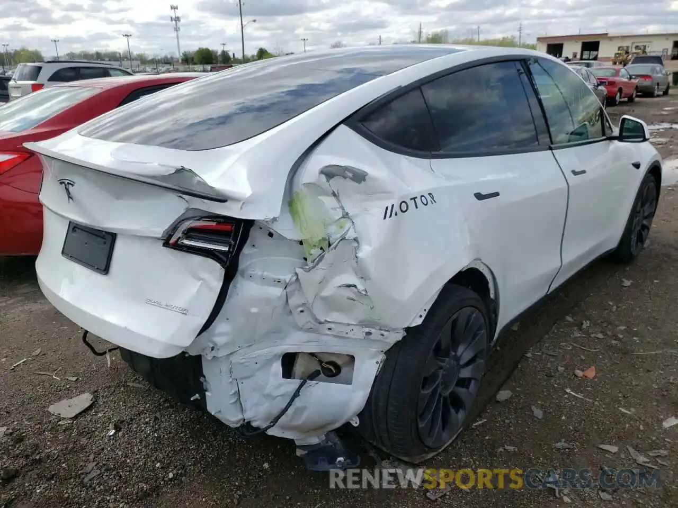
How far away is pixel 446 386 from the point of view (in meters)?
2.43

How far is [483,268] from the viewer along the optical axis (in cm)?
244

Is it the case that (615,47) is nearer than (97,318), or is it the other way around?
(97,318)

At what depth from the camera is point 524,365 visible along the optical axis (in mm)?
3266

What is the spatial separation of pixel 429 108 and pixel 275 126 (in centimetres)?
76

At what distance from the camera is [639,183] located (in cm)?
432

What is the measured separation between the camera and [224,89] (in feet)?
8.98

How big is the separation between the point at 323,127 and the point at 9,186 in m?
3.08

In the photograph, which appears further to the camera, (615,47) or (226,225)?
(615,47)

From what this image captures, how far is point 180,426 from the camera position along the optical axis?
8.88ft

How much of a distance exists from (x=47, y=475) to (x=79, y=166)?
135 centimetres

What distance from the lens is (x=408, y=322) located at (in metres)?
2.03

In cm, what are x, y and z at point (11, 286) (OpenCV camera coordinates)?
(-265, 26, 449)

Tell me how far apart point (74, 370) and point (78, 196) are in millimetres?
1558

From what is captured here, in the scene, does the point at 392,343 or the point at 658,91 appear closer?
the point at 392,343

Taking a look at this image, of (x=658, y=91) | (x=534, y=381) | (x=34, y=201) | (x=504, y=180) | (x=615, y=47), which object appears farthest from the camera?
(x=615, y=47)

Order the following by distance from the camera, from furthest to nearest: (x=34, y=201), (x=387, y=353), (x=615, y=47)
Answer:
1. (x=615, y=47)
2. (x=34, y=201)
3. (x=387, y=353)

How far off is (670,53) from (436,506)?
79.2 m

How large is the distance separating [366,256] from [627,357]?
2296mm

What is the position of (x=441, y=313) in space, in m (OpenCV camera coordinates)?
(0.41, 0.24, 2.23)

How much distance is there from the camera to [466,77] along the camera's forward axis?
8.79 ft

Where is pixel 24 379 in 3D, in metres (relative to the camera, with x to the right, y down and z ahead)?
(-1.80, 0.72, 3.17)

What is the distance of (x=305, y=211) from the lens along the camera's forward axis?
1830mm
